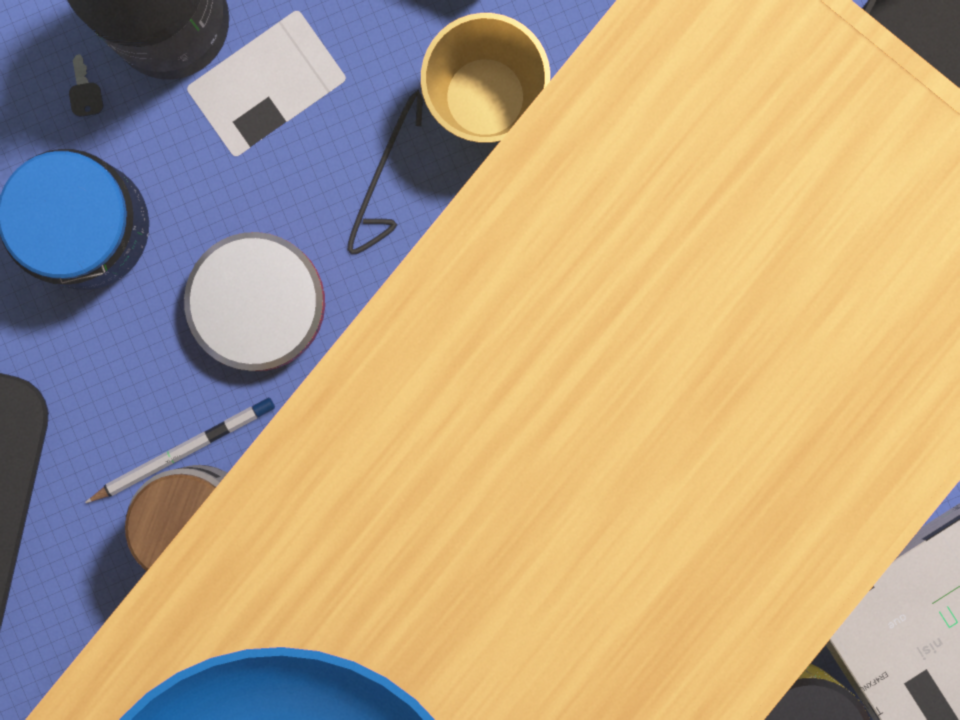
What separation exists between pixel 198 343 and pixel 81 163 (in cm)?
13.9

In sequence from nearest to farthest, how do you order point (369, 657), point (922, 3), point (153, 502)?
1. point (369, 657)
2. point (153, 502)
3. point (922, 3)

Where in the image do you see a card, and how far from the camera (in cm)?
[266, 83], 159.8 cm

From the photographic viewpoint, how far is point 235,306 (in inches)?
61.49

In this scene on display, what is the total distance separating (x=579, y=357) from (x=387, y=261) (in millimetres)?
690

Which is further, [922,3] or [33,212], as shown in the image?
[922,3]

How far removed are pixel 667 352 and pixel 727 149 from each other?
3.00 inches

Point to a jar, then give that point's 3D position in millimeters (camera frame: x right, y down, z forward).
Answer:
(73, 220), at (-239, -82, 1498)

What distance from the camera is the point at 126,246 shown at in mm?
1518

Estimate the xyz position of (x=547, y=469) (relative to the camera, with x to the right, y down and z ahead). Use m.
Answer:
(0.024, 0.039, 0.916)

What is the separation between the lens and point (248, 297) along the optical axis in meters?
1.562

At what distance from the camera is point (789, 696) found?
1484 mm

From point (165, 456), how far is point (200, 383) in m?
0.051

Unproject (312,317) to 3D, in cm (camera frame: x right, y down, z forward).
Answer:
(-10.2, -2.6, 156.2)

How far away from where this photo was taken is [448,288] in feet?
3.008

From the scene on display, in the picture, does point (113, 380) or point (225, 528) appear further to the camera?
point (113, 380)

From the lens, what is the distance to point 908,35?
1595mm

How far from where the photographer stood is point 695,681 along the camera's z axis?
3.001 ft

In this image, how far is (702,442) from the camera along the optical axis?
0.916 m
